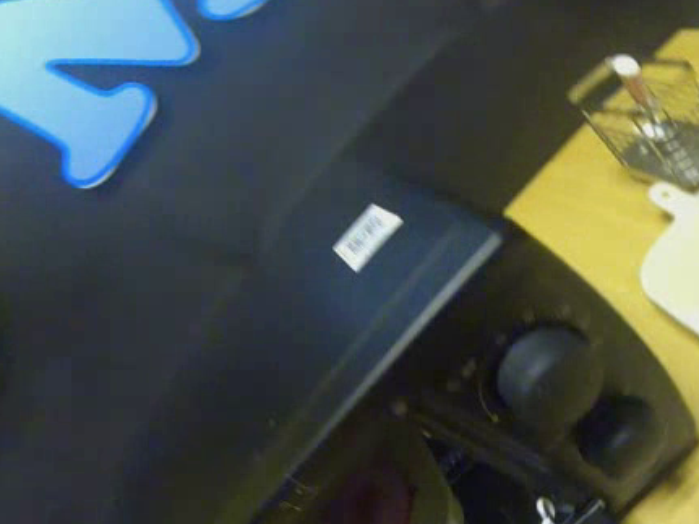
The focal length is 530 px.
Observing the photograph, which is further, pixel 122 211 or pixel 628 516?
pixel 122 211

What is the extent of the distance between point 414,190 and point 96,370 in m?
0.40

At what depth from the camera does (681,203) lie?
0.32 metres

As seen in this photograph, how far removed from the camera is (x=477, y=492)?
237 millimetres

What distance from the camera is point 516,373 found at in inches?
6.04

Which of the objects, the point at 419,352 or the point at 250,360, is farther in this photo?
the point at 250,360

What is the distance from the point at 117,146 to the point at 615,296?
16.78 inches

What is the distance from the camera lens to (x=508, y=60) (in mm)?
462

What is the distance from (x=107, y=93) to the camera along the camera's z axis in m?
0.41

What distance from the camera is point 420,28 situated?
44.0 centimetres

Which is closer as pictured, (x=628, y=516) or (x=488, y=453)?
(x=488, y=453)

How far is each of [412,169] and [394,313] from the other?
34.0 centimetres

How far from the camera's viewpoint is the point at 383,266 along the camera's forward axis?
0.19 meters

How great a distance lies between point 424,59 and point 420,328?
0.39 metres

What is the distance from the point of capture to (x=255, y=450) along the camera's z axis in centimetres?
18.4

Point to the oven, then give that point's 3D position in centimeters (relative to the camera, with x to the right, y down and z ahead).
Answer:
(411, 346), at (1.8, 2.8, 15.0)

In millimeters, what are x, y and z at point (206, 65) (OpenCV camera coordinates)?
(-126, -203, 420)

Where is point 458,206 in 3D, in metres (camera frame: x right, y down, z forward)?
(0.038, -0.023, 0.185)
